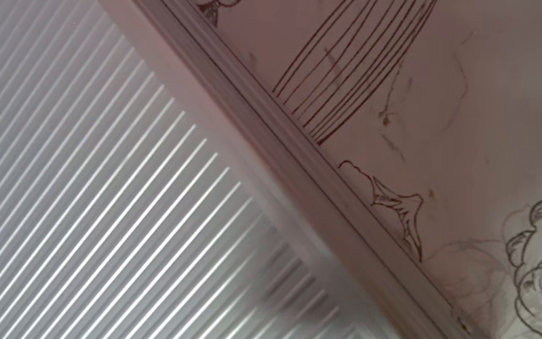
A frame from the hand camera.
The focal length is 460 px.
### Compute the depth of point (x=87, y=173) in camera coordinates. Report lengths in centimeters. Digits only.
14.6

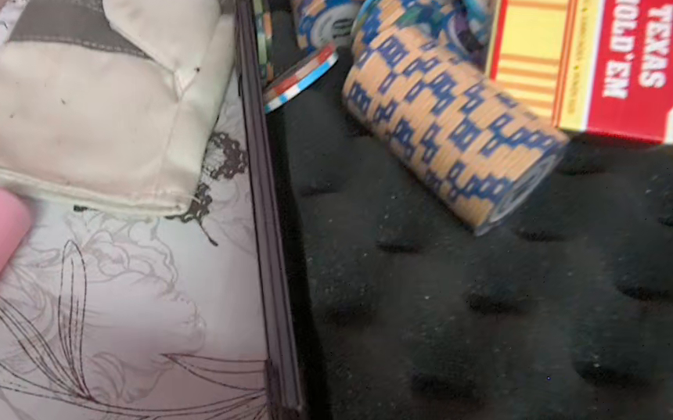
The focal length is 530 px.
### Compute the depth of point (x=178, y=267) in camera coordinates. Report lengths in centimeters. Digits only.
21.0

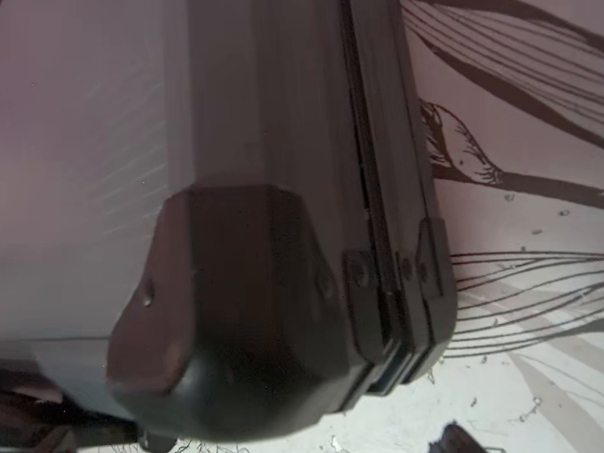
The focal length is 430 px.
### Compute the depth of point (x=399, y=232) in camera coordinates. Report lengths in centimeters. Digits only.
13.3

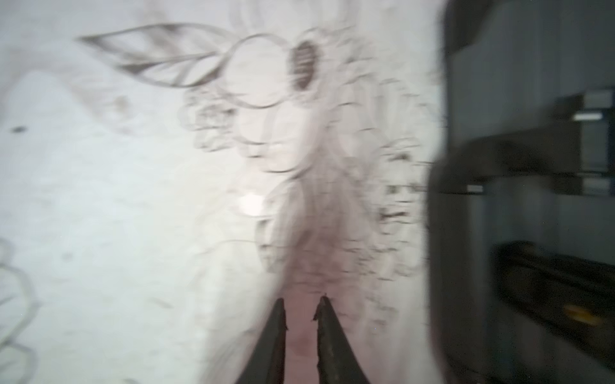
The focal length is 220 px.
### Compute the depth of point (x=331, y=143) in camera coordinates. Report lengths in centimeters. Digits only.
11.2

